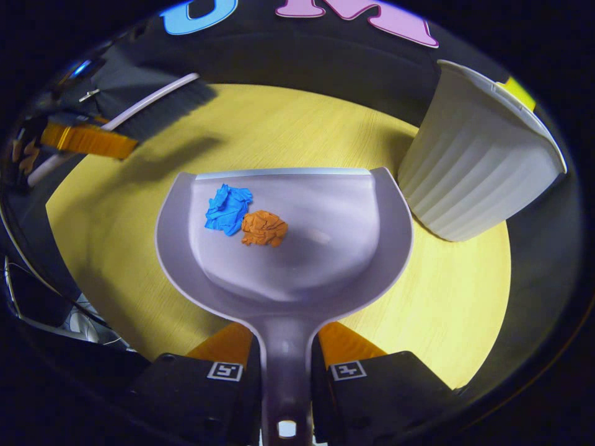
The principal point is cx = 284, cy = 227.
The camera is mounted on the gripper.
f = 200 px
In the camera's frame, with x right, y up, z forward, what is the (x, y, z) position of the dustpan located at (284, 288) in cm?
=> (0.0, -5.7, 15.5)
